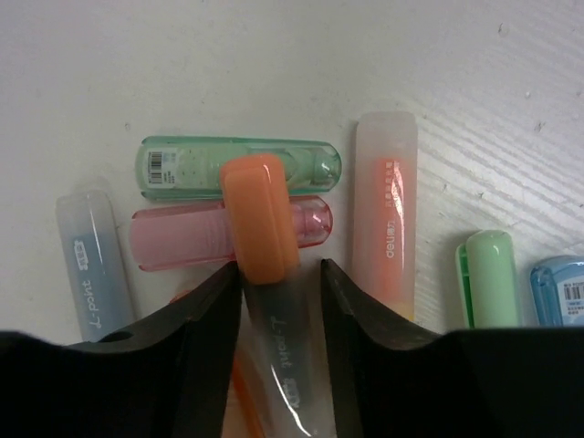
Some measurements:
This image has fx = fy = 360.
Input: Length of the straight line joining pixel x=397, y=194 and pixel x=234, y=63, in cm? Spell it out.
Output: nine centimetres
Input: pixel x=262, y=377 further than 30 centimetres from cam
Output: no
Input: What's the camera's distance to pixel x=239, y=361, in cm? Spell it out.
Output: fourteen centimetres
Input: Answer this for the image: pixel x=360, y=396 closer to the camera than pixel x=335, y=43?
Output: yes
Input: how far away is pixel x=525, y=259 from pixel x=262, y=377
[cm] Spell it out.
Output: eleven centimetres
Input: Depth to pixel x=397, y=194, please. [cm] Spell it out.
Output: fourteen centimetres
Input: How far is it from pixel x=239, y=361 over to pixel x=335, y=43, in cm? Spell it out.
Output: thirteen centimetres
